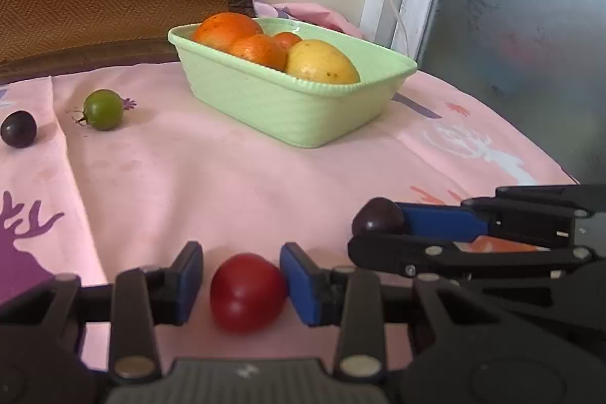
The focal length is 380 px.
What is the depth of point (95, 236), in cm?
16.9
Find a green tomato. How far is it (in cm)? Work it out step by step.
Pixel: (103, 109)
Opposite edges: (101, 131), (105, 89)
Span in the image = sqrt((105 - 101)^2 + (131 - 89)^2) = 42 px
Real span ≈ 2.9 cm
Depth = focal length * real span / span in the image = 380 * 2.9 / 42 = 26.2 cm
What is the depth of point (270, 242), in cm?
18.5
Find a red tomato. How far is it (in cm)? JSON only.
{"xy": [247, 292], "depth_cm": 13.1}
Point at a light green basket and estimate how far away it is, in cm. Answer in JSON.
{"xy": [305, 113], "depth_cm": 23.9}
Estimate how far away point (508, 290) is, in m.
0.099
